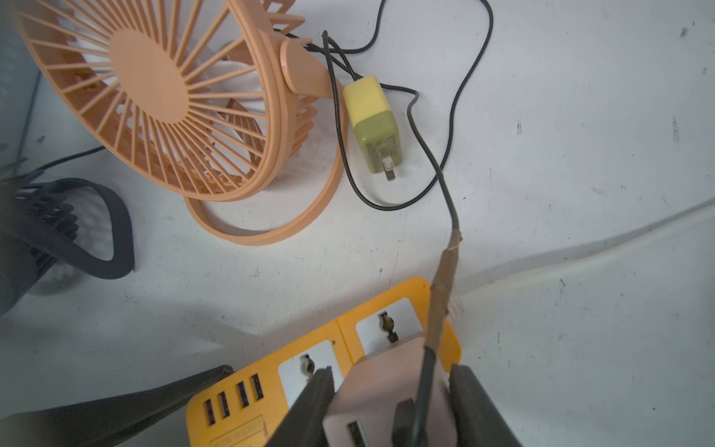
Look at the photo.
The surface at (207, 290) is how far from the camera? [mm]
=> 190 millimetres from the camera.
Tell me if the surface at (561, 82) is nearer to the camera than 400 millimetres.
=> yes
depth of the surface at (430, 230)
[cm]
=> Depth: 17.6 centimetres.
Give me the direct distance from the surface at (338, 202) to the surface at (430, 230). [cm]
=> My estimate is 7.1 centimetres.
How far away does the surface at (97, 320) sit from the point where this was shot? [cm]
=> Close to 19.9 centimetres.
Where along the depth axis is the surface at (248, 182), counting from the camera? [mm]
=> It's 149 millimetres away.
